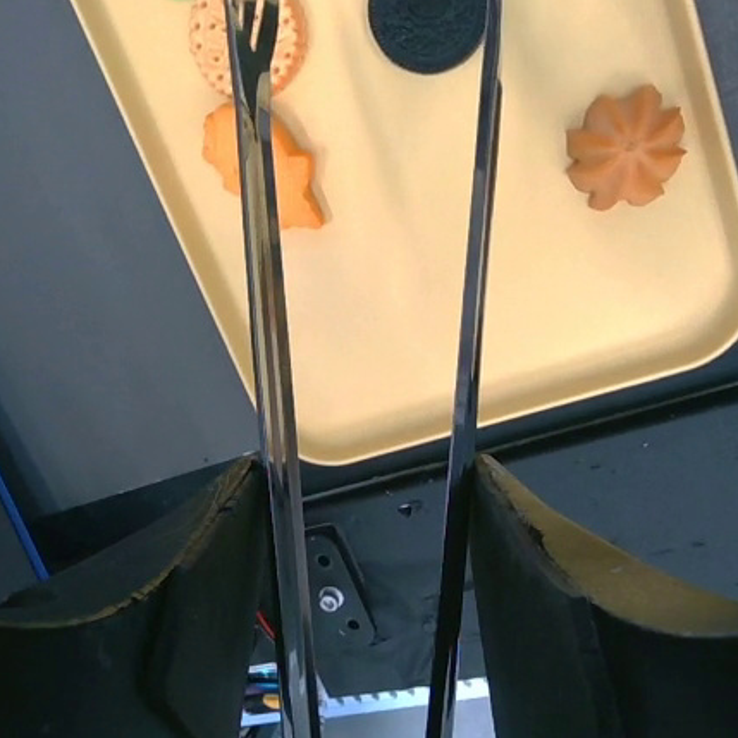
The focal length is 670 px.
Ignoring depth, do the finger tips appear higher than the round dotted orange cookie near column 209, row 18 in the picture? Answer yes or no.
No.
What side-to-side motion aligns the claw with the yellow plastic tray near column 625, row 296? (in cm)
That's 10.6 cm right.
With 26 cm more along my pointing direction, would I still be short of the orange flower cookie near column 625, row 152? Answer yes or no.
No.
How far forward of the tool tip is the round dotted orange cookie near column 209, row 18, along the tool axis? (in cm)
Close to 20.4 cm.
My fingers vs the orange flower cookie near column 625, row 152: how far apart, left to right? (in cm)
About 9.6 cm right, I think.
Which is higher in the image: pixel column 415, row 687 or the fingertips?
The fingertips are higher in the image.
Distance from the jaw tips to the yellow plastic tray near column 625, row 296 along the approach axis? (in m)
Close to 0.125 m.
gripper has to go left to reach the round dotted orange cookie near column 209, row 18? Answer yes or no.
Yes.
